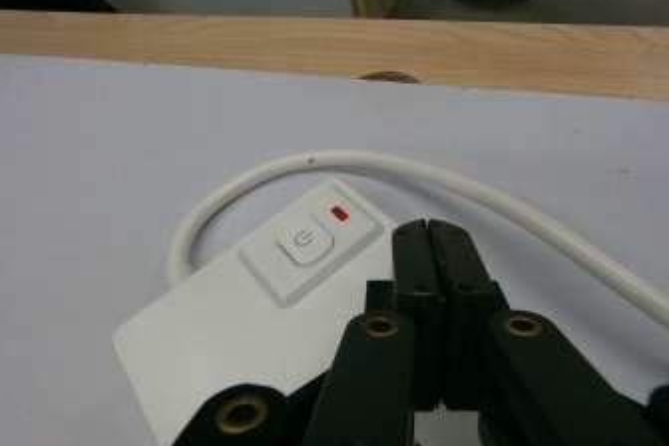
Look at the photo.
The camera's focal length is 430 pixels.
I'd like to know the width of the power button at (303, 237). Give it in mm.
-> 13 millimetres
